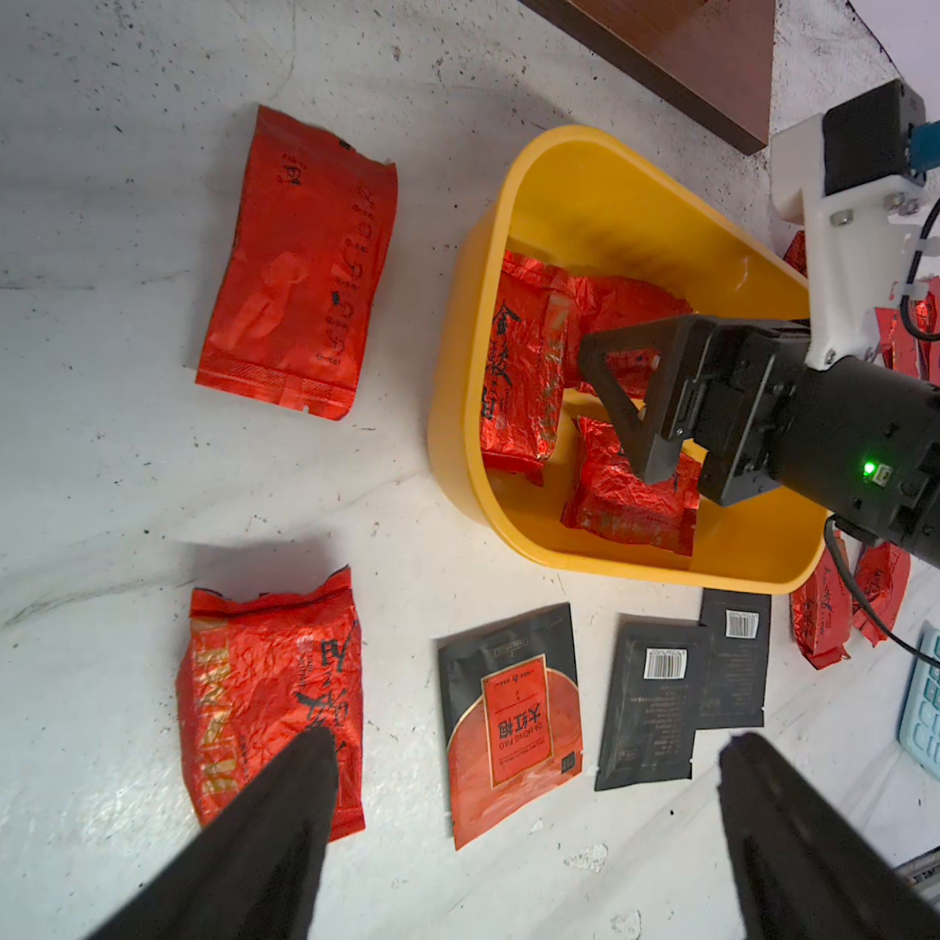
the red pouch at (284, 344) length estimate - 0.103 m
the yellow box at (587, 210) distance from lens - 0.250 m
